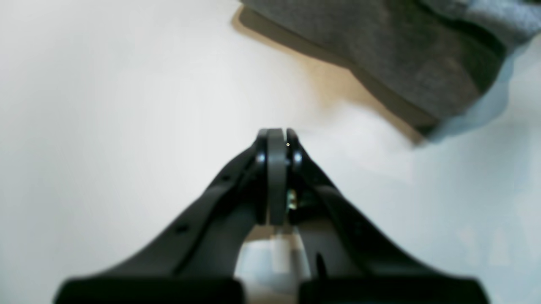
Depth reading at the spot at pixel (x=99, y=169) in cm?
Looks like 13.2 centimeters.
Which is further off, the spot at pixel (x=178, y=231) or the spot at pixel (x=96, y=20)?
The spot at pixel (x=96, y=20), by depth.
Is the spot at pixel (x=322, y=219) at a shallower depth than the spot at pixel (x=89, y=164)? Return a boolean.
true
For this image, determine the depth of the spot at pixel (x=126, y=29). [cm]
13.3 centimeters from the camera.
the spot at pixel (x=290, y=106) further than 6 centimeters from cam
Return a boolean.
true
